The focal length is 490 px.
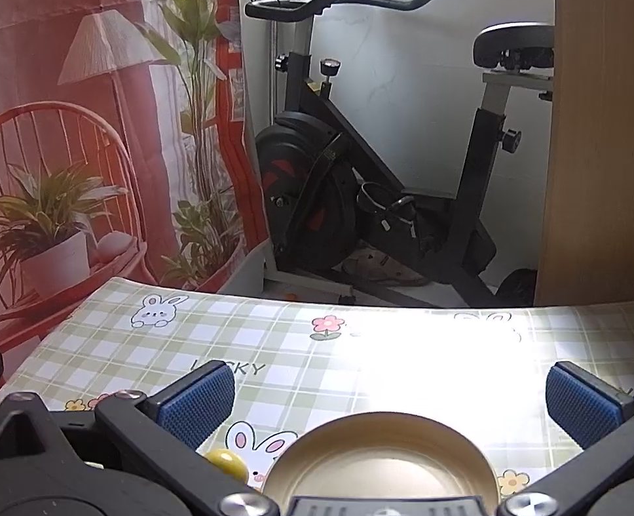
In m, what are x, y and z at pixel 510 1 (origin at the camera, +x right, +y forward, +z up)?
(0.481, 1.071, 0.666)

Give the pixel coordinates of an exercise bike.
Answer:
[365, 180]

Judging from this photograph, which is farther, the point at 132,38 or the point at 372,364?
the point at 132,38

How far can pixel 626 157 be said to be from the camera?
0.534 m

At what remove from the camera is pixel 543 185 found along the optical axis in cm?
127.1

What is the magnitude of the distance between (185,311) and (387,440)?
37.2 centimetres

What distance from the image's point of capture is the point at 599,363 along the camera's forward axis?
0.476 m

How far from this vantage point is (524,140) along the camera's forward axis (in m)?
1.237

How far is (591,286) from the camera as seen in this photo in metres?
0.648

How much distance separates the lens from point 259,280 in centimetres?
150.5

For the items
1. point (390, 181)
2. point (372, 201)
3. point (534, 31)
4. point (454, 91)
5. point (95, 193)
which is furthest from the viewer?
point (454, 91)

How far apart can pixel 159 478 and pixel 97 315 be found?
0.708 m

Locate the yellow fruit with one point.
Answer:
[226, 462]

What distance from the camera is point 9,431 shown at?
0.243 feet

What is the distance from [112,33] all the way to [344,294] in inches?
39.32

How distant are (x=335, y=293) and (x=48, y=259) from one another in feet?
3.038

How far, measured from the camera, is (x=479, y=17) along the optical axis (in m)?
1.151

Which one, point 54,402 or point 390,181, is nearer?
point 54,402

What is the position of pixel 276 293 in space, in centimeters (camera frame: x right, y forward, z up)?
(-13.1, 155.7, -11.2)
